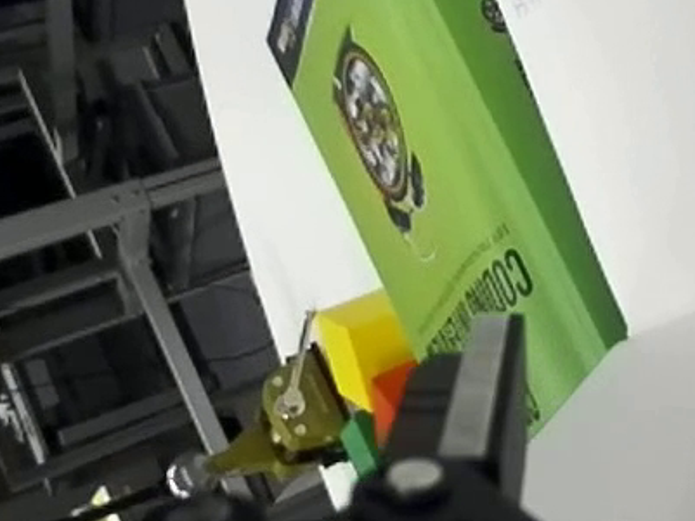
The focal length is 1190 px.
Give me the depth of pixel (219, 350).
4.30 m
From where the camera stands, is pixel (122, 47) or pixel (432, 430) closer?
Pixel (432, 430)
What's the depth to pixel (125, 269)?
3.67 m
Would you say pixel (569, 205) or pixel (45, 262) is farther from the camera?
Pixel (45, 262)
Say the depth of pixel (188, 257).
3.81 m
